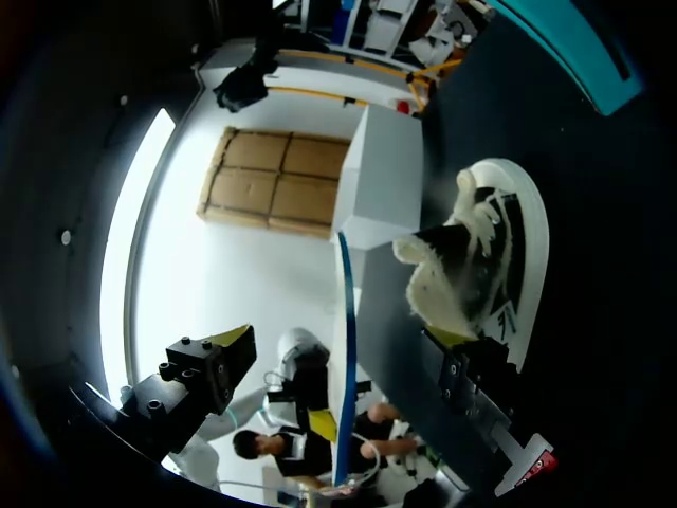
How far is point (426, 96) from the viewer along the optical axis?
1.67 metres

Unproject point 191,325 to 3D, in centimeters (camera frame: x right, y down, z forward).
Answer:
(-110.5, 55.8, 136.3)

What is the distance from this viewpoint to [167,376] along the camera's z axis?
5.3 centimetres

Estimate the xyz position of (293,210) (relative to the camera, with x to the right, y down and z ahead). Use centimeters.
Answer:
(-31.1, -28.4, 151.0)

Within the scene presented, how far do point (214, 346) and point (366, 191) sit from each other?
0.39 meters

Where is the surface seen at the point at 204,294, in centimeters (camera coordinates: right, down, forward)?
(-98.5, 31.9, 142.0)

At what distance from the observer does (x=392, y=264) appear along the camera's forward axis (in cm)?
54.0

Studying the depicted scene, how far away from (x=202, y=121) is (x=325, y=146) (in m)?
1.29

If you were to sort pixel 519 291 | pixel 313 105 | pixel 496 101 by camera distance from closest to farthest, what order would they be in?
1. pixel 519 291
2. pixel 496 101
3. pixel 313 105

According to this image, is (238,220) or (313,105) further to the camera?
(313,105)

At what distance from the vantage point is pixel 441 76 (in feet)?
4.99

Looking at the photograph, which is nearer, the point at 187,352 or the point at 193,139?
the point at 187,352

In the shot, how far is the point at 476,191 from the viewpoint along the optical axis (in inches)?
7.15

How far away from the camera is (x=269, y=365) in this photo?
56.31 inches

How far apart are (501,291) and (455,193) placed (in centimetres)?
22.4

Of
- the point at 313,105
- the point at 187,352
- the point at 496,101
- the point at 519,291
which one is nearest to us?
the point at 187,352

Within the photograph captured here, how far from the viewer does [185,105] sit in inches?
57.35

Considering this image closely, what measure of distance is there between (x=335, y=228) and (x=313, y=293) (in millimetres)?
904

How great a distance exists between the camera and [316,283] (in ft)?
5.18

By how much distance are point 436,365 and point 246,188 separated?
64.91 inches

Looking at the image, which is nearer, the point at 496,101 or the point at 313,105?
the point at 496,101

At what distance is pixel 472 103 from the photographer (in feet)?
0.86

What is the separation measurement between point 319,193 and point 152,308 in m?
1.64
